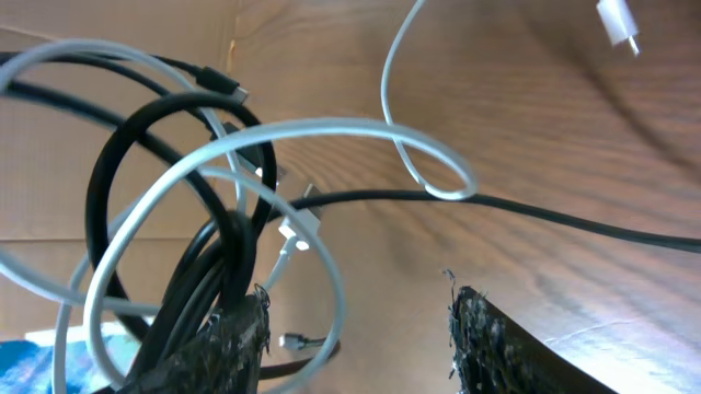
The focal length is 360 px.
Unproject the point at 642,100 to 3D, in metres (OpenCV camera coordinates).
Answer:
(0.144, -0.046, 0.172)

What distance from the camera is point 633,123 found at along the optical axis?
174mm

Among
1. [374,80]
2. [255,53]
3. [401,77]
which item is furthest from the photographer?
[255,53]

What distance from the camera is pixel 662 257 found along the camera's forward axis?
162 mm

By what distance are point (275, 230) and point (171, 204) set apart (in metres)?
0.421

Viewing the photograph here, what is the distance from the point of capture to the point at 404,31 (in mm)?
317

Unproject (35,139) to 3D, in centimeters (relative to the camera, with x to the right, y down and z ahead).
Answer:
(-57.7, -10.3, 65.2)

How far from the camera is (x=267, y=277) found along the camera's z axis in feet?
1.747

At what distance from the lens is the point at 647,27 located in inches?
6.76

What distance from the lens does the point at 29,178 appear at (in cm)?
66.2

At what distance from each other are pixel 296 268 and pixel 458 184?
27.6cm

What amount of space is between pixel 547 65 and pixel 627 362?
16.5 centimetres

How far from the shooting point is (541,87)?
213 millimetres

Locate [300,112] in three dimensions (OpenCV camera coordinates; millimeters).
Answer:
(-63, -113, 484)

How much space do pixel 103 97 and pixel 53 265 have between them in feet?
1.173

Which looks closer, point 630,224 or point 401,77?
point 630,224

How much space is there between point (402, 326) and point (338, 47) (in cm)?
30.9

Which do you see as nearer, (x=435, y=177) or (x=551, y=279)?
(x=551, y=279)

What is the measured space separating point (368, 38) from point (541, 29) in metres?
0.188

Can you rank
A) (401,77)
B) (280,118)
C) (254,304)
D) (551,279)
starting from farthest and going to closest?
(280,118) → (401,77) → (551,279) → (254,304)

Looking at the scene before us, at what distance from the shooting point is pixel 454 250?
10.23 inches

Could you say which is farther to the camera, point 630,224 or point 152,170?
point 152,170

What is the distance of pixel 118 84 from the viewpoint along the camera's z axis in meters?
0.700
